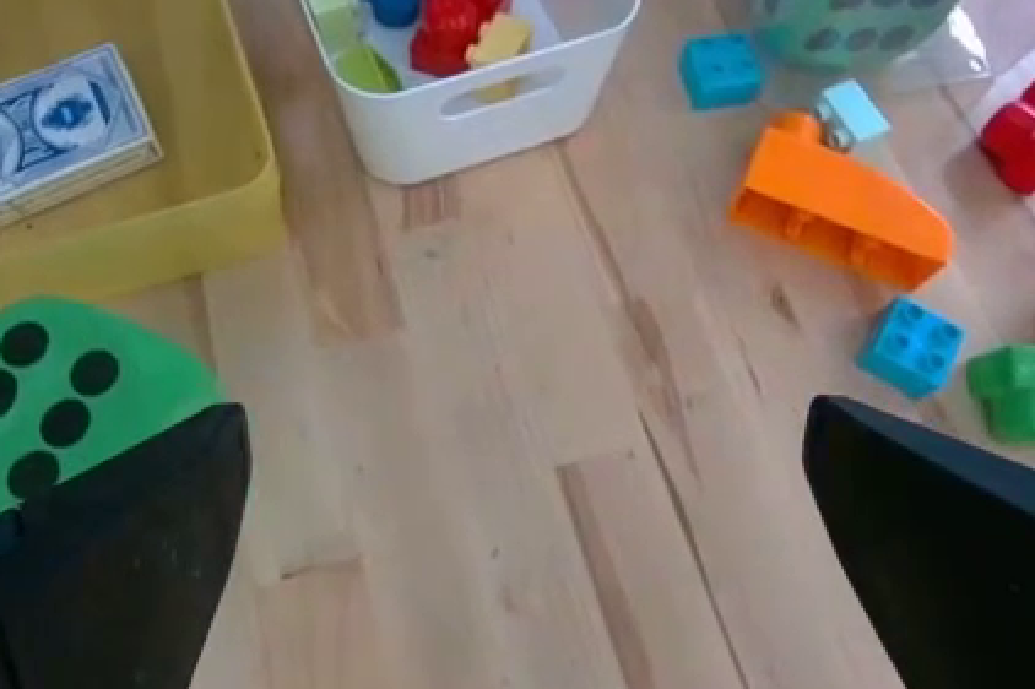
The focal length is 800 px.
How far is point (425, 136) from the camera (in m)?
0.356
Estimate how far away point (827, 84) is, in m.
0.406
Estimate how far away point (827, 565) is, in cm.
32.8
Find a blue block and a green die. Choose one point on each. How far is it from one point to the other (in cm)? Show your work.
Blue block: at (913, 342), depth: about 34.6 cm
Green die: at (64, 386), depth: about 27.2 cm
Offset in the image plane: about 33.2 cm
Depth offset = 34.6 - 27.2 = 7.4 cm
Total distance = sqrt(offset in the image plane^2 + depth offset^2) = sqrt(33.2^2 + 7.4^2) = 34.0 cm
